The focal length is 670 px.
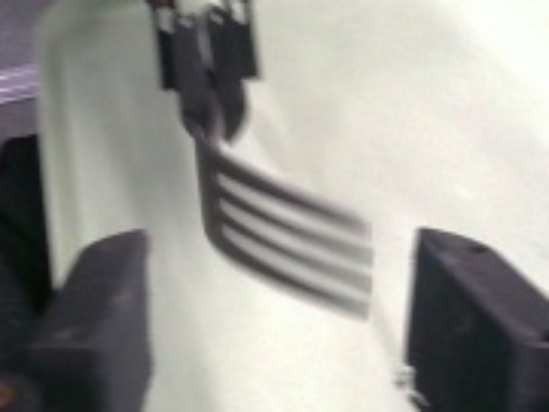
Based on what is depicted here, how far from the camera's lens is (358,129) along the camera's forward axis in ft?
0.97

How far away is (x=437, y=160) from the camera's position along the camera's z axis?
28.3 centimetres

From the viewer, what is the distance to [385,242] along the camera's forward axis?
25.7 centimetres

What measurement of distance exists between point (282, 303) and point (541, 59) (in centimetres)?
17.7

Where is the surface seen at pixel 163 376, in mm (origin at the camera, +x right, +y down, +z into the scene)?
(-38, 59, 222)

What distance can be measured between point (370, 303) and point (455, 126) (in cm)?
9.8

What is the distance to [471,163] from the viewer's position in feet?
0.92

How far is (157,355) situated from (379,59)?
0.589 ft

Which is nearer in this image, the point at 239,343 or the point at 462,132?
the point at 239,343

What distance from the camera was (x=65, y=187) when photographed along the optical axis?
0.27m

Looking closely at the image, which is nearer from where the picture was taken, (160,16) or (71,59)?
(160,16)

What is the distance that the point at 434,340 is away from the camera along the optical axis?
0.09 m

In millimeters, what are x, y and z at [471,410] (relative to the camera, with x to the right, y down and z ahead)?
(24, 25, 83)

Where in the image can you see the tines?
(285, 245)

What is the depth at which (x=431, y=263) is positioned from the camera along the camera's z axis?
0.10 m

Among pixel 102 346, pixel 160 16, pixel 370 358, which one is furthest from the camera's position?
pixel 370 358

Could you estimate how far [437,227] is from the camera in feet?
0.85

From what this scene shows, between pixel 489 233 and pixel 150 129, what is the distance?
14.9 centimetres
